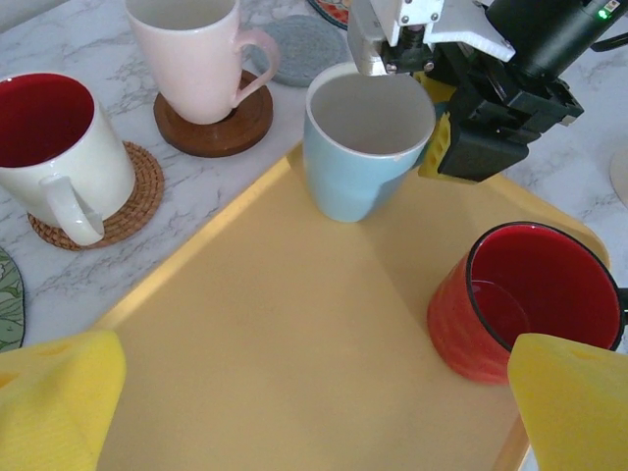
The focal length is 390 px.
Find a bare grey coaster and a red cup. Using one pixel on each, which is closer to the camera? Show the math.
Bare grey coaster: at (293, 49), depth: about 40.9 cm
Red cup: at (530, 305), depth: about 28.0 cm
Depths: 28.0 < 40.9
Closer: red cup
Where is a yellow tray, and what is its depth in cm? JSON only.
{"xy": [276, 343], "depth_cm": 27.2}
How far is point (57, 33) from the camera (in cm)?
40.1
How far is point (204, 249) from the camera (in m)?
0.299
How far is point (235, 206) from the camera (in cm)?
31.3
